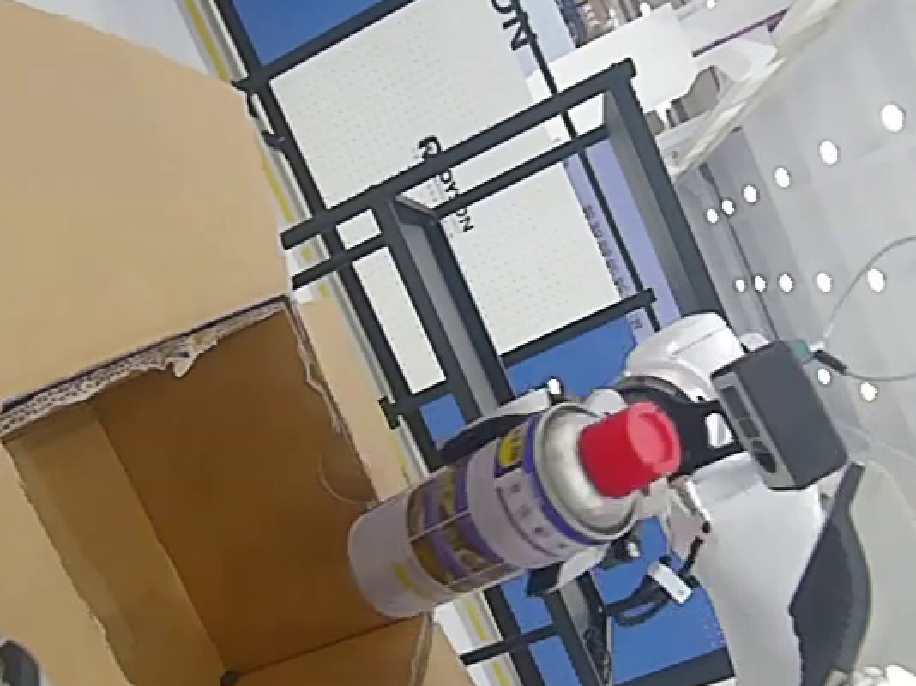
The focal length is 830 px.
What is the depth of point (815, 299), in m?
6.482
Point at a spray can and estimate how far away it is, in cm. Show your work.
Location: (558, 482)
Endpoints: (491, 443), (540, 566)
Apparent size = √((540 - 491)² + (566 - 443)²) = 132 px
Real size ≈ 5.9 cm
Distance from the camera = focal length · real size / apparent size = 830 · 5.9 / 132 = 37.1 cm
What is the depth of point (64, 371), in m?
0.247
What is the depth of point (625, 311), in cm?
313.4
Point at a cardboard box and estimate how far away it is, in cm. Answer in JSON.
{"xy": [170, 458], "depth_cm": 53.9}
